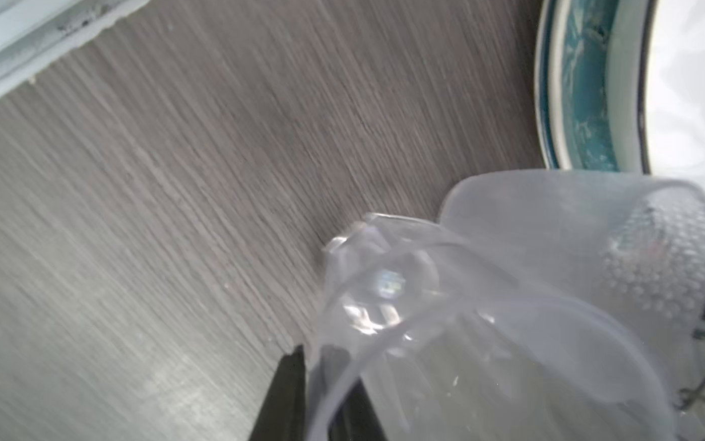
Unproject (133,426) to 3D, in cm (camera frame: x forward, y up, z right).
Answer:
(14.3, -8.3, -9.5)

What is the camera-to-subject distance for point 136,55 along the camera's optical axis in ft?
0.35

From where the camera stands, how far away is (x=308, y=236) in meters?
0.16

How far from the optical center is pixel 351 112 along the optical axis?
14.9 centimetres

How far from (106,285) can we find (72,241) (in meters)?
0.02

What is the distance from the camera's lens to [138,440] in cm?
14.6

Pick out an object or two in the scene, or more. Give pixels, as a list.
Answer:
- clear glass (393, 312)

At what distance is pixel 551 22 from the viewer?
14.9 centimetres

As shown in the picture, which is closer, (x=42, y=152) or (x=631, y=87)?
(x=42, y=152)

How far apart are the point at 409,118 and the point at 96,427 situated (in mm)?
186

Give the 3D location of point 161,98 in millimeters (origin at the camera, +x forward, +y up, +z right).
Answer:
(115, 43, -72)

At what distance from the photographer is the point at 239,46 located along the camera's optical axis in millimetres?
122

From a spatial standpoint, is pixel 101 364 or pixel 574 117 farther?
pixel 574 117

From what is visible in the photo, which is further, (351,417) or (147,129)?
(147,129)

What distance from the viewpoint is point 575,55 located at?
14.7 centimetres

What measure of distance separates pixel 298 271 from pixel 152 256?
63 mm

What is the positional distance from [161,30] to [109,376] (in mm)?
130

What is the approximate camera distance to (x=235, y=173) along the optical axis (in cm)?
13.4
